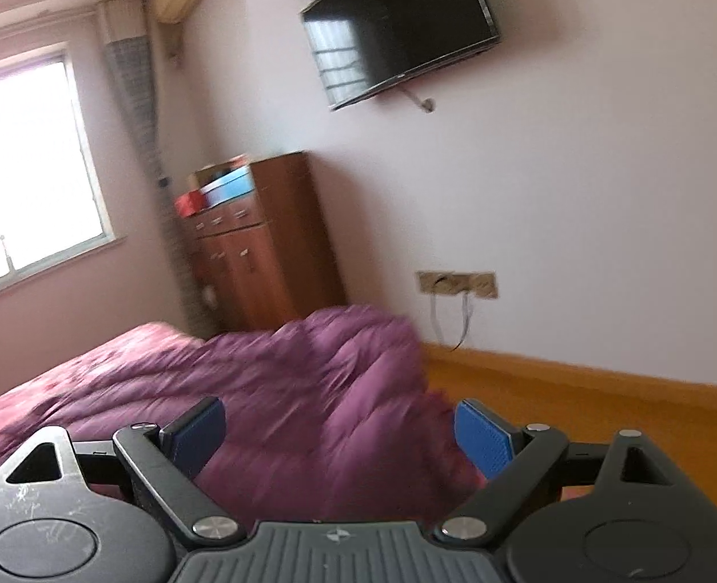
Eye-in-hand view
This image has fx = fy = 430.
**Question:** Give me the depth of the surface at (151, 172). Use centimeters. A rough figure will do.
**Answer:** approx. 254 centimeters

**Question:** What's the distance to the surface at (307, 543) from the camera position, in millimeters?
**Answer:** approx. 55 millimeters

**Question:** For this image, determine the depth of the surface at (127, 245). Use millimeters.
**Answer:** approx. 2525 millimeters

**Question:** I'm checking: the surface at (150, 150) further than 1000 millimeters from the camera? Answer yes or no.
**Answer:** yes

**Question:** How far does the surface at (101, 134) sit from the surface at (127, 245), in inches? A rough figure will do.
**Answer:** approx. 31 inches

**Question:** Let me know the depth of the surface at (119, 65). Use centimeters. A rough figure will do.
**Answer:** approx. 226 centimeters

